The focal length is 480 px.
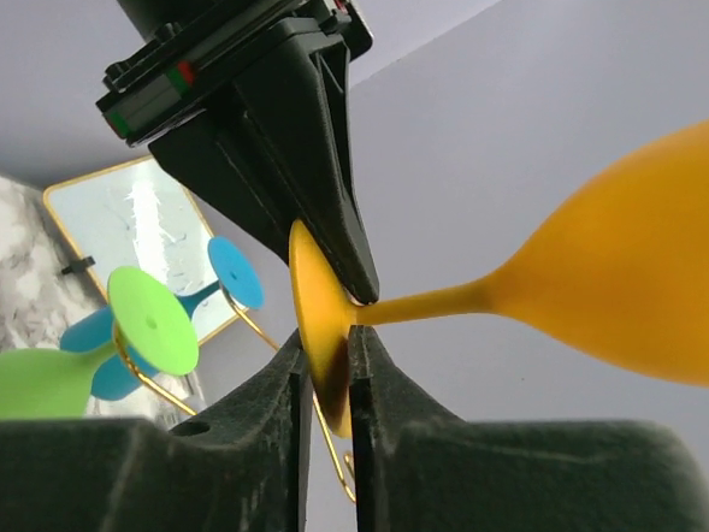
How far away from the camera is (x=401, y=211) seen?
2.570ft

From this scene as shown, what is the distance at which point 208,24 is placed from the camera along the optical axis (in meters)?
0.122

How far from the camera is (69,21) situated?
1.702ft

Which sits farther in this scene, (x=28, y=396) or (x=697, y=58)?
(x=697, y=58)

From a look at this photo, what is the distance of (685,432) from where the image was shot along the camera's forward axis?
24.55 inches

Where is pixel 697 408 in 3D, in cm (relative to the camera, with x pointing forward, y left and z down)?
(62.6, -46.0, 19.1)

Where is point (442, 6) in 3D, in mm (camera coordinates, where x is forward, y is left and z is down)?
(755, -140, -413)

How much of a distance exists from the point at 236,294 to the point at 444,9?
621 millimetres

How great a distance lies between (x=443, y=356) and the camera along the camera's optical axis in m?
0.727

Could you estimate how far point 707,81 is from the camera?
690mm

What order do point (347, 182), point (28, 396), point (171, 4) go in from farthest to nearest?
point (28, 396) > point (347, 182) > point (171, 4)

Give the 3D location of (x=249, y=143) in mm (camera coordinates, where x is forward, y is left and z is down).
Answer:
(136, 30, -35)

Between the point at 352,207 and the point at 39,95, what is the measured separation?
61.1 centimetres

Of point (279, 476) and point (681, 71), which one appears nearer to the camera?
point (279, 476)

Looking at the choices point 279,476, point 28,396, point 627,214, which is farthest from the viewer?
point 28,396

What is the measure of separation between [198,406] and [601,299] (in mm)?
748

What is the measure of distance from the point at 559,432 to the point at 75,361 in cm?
31.2

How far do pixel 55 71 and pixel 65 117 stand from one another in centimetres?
7.9

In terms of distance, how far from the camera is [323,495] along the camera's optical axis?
0.731 meters

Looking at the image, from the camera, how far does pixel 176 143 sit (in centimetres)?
13.6

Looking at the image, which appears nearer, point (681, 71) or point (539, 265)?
point (539, 265)

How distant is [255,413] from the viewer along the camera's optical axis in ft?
0.258

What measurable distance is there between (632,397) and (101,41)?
82.4cm
